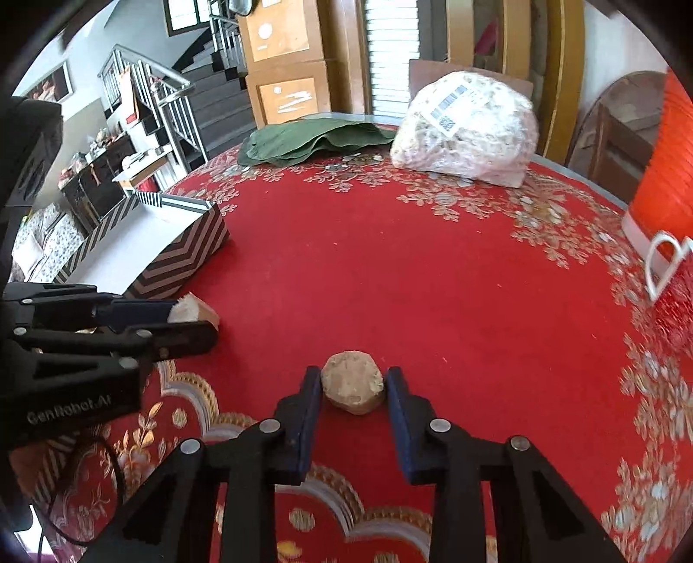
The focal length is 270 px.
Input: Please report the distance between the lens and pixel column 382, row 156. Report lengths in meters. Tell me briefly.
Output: The depth of pixel column 382, row 156 is 0.294 m.
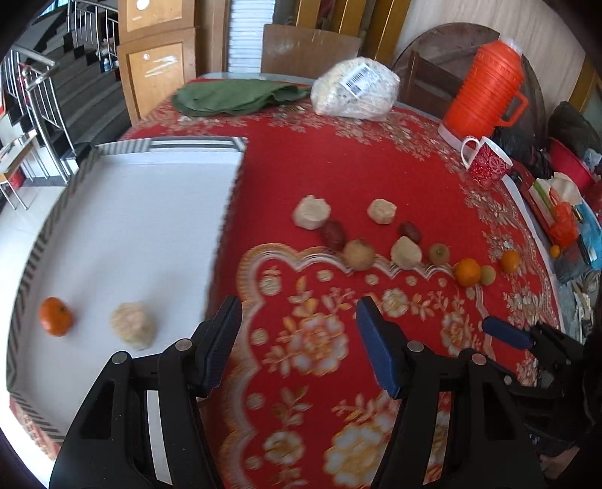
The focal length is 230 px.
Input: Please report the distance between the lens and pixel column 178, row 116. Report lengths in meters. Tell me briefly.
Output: The depth of pixel column 178, row 116 is 0.321 m.
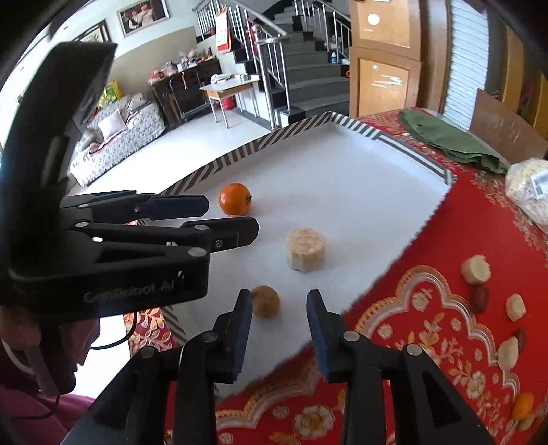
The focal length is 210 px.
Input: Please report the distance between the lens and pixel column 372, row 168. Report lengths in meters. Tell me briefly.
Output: The depth of pixel column 372, row 168 is 0.249 m.
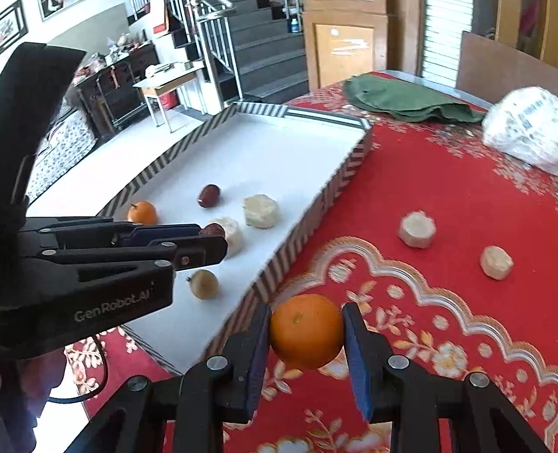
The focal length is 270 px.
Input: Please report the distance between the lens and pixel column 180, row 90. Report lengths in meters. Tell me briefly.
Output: The depth of pixel column 180, row 90 is 2.602 m.
